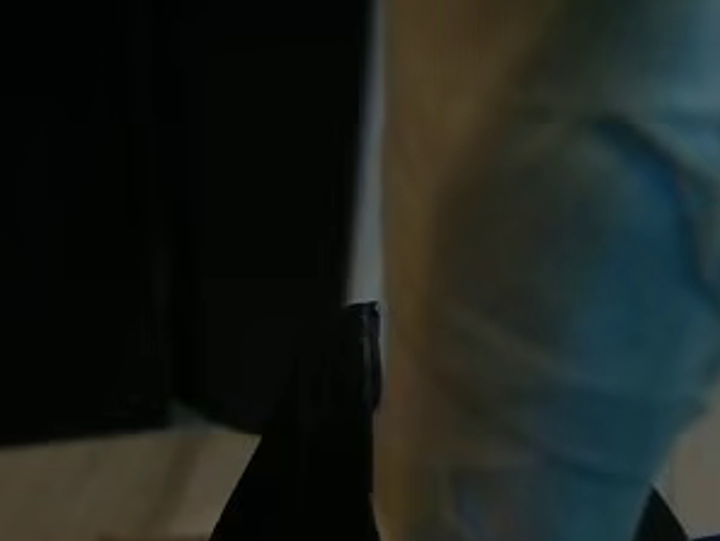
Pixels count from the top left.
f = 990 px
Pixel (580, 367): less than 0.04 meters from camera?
no
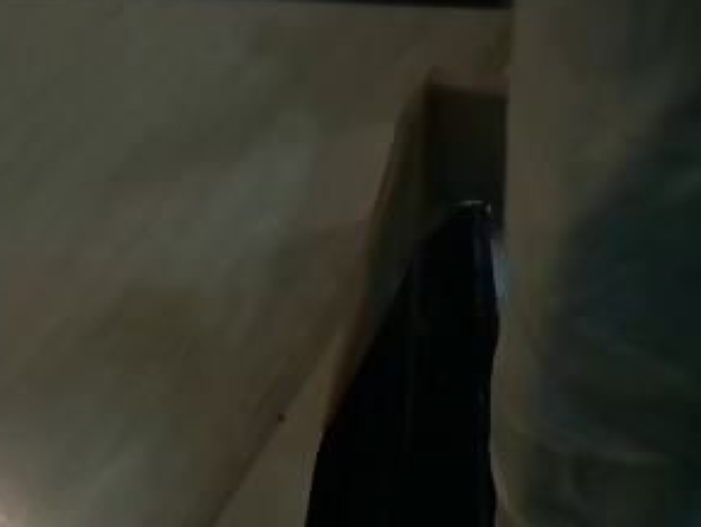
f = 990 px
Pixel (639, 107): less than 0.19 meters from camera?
yes
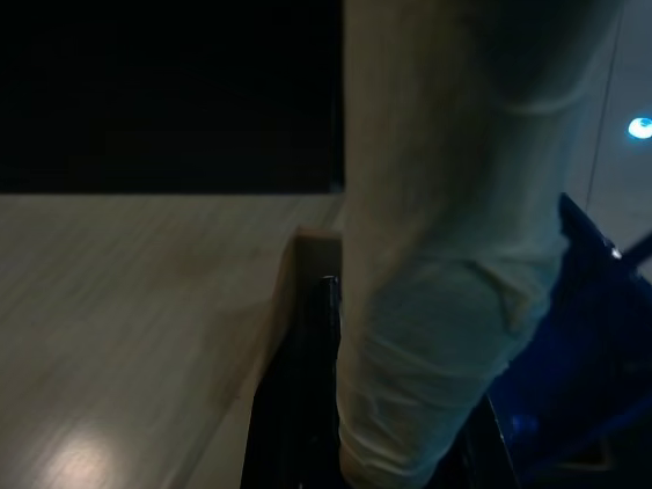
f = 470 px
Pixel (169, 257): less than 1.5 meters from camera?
yes
